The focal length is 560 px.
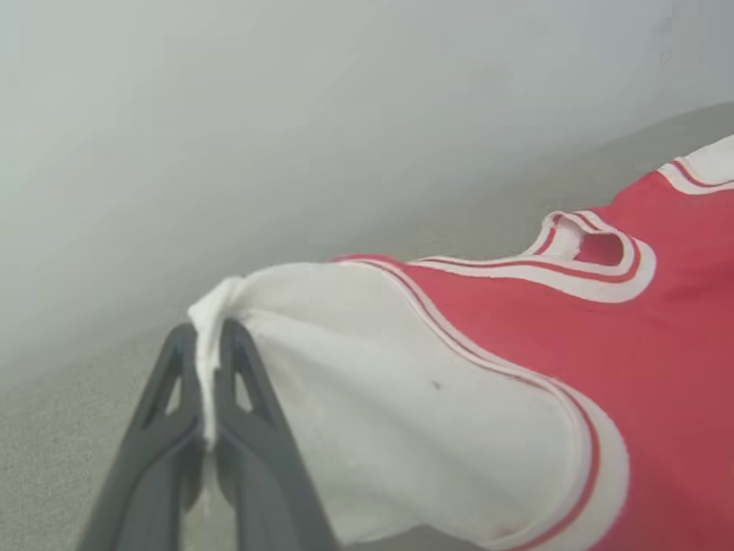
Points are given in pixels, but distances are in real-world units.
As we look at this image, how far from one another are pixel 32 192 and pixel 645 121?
817 millimetres

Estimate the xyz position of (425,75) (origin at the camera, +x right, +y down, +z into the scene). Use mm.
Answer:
(60, -217, 643)

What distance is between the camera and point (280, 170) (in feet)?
1.99

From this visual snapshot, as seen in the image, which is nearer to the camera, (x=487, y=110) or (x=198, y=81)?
(x=198, y=81)

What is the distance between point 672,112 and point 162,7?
0.75 metres

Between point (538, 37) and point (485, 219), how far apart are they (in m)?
0.30

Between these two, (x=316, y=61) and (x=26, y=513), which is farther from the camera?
(x=316, y=61)

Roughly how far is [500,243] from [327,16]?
272 mm

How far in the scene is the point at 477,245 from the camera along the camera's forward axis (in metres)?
0.48

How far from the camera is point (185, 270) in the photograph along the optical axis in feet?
1.99

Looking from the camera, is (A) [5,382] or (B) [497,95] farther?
(B) [497,95]

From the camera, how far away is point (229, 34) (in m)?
0.50

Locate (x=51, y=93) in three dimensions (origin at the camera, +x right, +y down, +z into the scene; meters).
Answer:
(-0.271, -0.161, 0.443)

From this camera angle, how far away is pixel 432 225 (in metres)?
0.53

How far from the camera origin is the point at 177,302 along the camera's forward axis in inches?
24.47

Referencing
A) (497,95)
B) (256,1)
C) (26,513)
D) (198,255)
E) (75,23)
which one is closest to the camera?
(26,513)

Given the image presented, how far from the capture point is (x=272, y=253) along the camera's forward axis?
65.8cm

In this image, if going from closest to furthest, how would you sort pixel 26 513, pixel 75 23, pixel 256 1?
pixel 26 513 → pixel 75 23 → pixel 256 1

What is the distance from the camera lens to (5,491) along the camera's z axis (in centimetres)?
30.4

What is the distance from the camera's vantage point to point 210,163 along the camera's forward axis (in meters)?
0.56

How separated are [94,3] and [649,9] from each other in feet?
2.18

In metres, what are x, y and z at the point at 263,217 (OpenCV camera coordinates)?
(-0.117, -0.067, 0.628)

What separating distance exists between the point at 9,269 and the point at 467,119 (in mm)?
543
